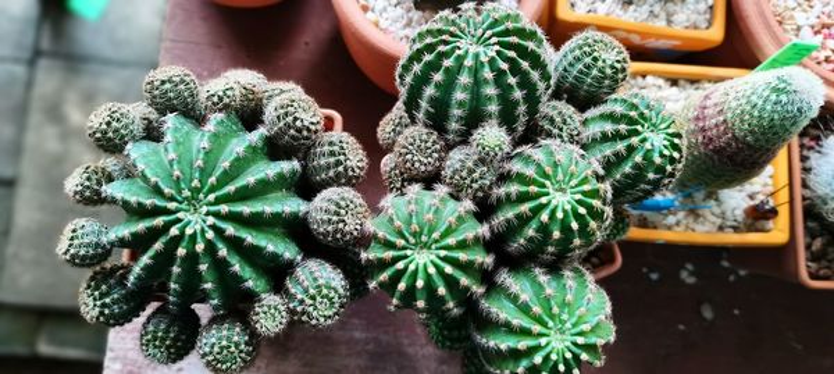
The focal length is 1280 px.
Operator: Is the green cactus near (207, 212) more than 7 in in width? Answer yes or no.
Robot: no
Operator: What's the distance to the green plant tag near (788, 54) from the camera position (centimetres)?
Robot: 63.3 cm from the camera.
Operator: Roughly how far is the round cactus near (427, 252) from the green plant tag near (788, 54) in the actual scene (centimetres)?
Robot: I'd say 21.9 cm.
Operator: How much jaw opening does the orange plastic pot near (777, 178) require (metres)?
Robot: About 0.098 m across.
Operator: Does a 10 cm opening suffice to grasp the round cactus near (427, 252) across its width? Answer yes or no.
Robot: yes
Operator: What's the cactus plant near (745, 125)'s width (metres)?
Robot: I'd put it at 0.046 m.
